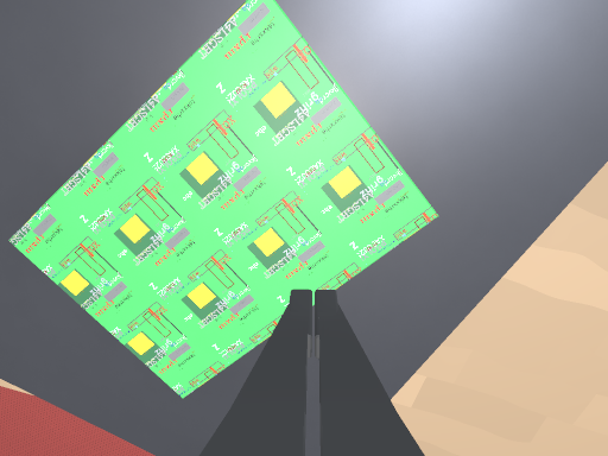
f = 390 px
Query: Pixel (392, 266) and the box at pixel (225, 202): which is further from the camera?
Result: pixel (392, 266)
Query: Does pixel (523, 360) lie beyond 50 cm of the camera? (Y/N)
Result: N
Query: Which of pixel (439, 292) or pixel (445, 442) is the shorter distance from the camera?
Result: pixel (439, 292)
